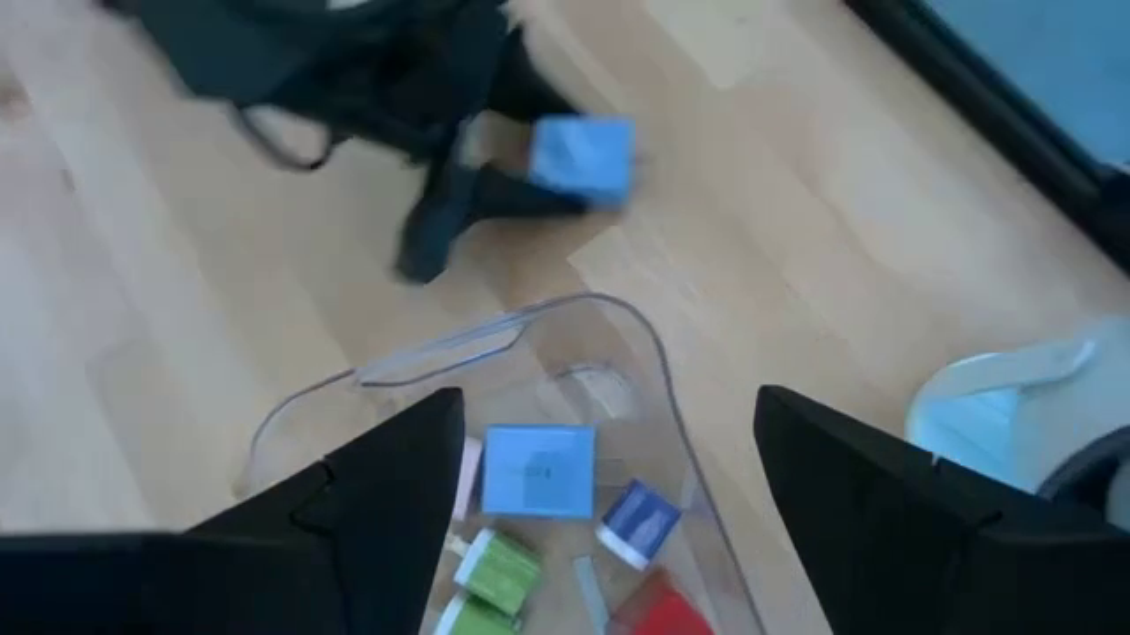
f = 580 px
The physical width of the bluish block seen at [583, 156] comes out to 5.7 cm.
